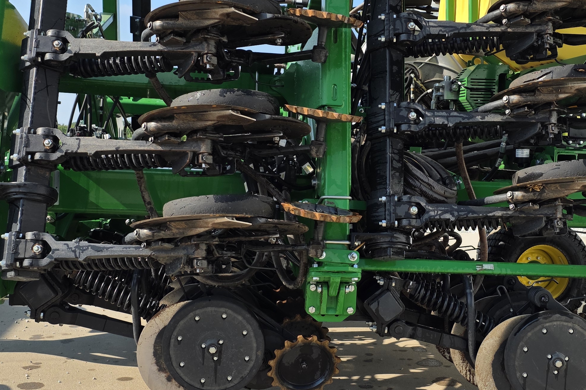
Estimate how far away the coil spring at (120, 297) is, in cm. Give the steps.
Edge pixels: (68, 274), (160, 300)
True span ≈ 39.3 cm
Apparent span = √((160 − 68)² + (300 − 274)²) = 96 px
Focal length ≈ 790 px
Distance = focal length × true span / apparent span = 790 × 39.3 / 96 = 323.4 cm
